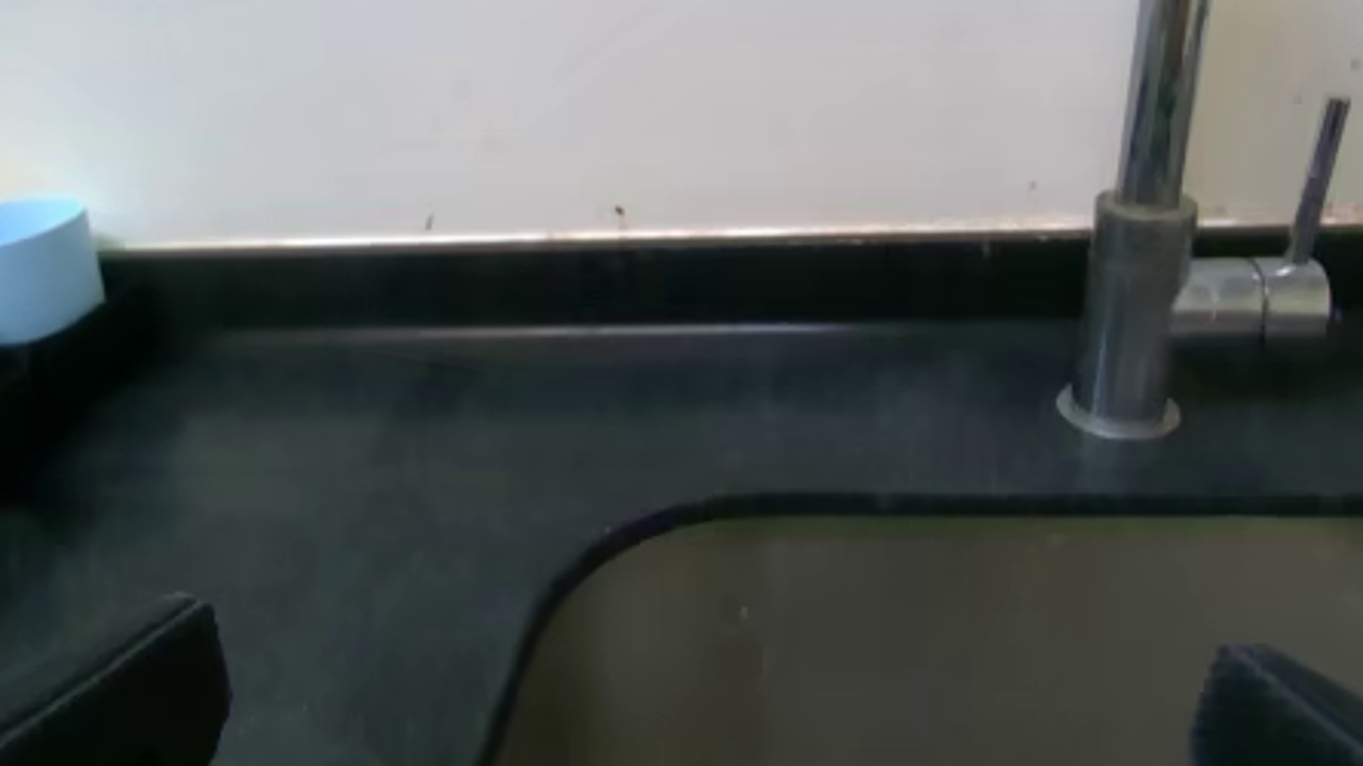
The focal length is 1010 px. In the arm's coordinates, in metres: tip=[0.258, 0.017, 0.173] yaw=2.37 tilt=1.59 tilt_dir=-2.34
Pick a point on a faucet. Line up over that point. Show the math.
Faucet: pixel (1159, 99)
Going straight down, the gripper lands: below the picture
Offset right in the picture ≈ 0.156 m
Offset up in the picture ≈ 0.297 m
Picture right, in the arm's axes = (cos(yaw), sin(yaw)) = (cos(2.37), sin(2.37)) = (-0.717, 0.697)
Picture up, in the arm's axes = (-sin(yaw), cos(yaw)) = (-0.697, -0.717)
Move = offset right × picture right + offset up × picture up = 0.156 × (-0.717, 0.697) + 0.297 × (-0.697, -0.717) = (-0.319, -0.104) m
Target = tip + move = (0.258, 0.017) + (-0.319, -0.104) = (-0.061, -0.087) m
Distance to move = √((-0.319)² + (-0.104)²) = 0.336 m
Lined up already (within 0.02 m)? 0.336 ≥ 0.02, so no
